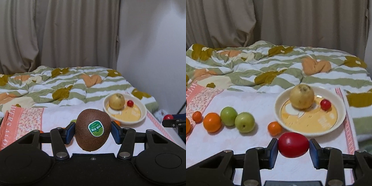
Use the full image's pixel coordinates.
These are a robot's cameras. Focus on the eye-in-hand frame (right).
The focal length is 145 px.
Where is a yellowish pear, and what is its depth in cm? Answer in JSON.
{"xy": [302, 97], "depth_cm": 38.9}
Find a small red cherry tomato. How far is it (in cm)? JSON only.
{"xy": [325, 104], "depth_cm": 40.8}
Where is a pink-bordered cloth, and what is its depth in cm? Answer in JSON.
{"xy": [233, 142], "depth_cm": 34.5}
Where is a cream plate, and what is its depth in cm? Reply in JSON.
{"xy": [340, 121], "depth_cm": 34.5}
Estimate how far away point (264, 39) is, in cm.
140.7
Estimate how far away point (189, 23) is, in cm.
115.5
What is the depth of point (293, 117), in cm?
40.2
